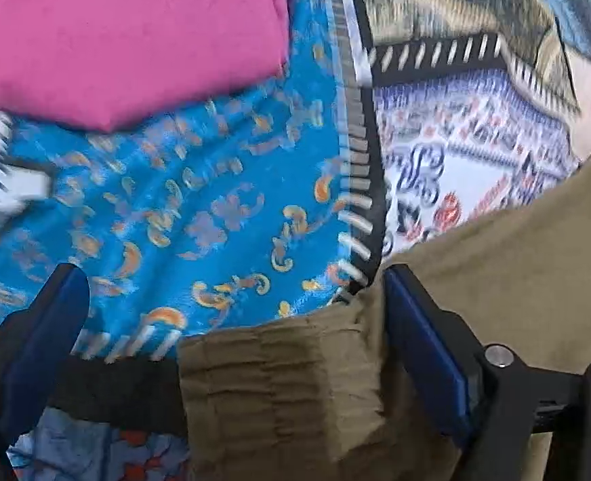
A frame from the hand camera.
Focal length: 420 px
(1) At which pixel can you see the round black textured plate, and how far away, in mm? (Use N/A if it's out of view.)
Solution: N/A
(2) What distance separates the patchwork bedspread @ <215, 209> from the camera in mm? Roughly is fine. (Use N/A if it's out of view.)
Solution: 177 mm
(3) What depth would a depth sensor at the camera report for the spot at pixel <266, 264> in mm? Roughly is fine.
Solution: 159 mm
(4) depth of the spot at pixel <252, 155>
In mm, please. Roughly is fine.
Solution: 192 mm
